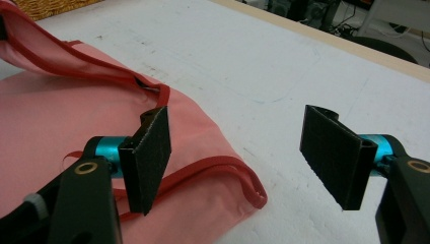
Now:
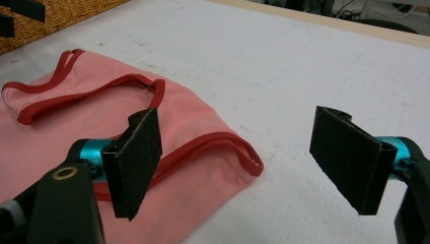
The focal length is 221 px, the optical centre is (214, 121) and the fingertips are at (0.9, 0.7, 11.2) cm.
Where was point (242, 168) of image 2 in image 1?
[245, 199]
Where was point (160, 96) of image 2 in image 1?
[165, 100]
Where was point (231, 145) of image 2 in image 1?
[235, 173]
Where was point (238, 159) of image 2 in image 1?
[242, 188]
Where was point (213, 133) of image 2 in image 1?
[217, 157]
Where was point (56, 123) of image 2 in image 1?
[46, 124]
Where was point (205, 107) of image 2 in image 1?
[209, 122]
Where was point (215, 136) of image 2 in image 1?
[219, 161]
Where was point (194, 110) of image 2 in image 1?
[197, 124]
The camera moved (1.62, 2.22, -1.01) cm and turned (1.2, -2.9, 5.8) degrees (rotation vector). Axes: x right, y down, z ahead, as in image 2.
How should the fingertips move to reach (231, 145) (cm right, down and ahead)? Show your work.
In image 1: (235, 173)
Lens distortion: small
With the camera's turn undone = (235, 173) rotated by (-1.2, 2.9, -5.8) degrees = (252, 175)
Disparity in y = 175 − 145 = 30 px
Pixels from centre = 175 − 121 = 54 px
Depth = (focal length × move down − pixels from centre × move ahead) / disparity = (221 × 2.22 − 54 × (-1.01)) / 30 = (490.62 − (-54.54)) / 30 = 545.16 / 30 = 18.2 cm
Right of the camera = (x − centre x) × depth / focal length = (231 − 214) × 18.2 / 221 = 1.4 cm
Down from the camera = (y − centre y) × depth / focal length = (145 − 121) × 18.2 / 221 = 2.0 cm
From the fingertips = (right, down, depth) − fingertips = (1.4, 2.0, 18.2) − (0.9, 0.7, 11.2) = (0.5, 1.3, 7.0) cm
Would the fingertips close on that exact spot? no
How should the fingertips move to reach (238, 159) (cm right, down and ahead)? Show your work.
In image 1: (242, 188)
Lens distortion: small
With the camera's turn undone = (242, 188) rotated by (-1.2, 2.9, -5.8) degrees = (261, 190)
Disparity in y = 190 − 159 = 31 px
Pixels from centre = 190 − 121 = 69 px
Depth = (focal length × move down − pixels from centre × move ahead) / disparity = (221 × 2.22 − 69 × (-1.01)) / 31 = (490.62 − (-69.69)) / 31 = 560.31 / 31 = 18.1 cm
Right of the camera = (x − centre x) × depth / focal length = (238 − 214) × 18.1 / 221 = 2.0 cm
Down from the camera = (y − centre y) × depth / focal length = (159 − 121) × 18.1 / 221 = 3.1 cm
From the fingertips = (right, down, depth) − fingertips = (2.0, 3.1, 18.1) − (0.9, 0.7, 11.2) = (1.1, 2.4, 6.9) cm
Would the fingertips close on that exact spot? no
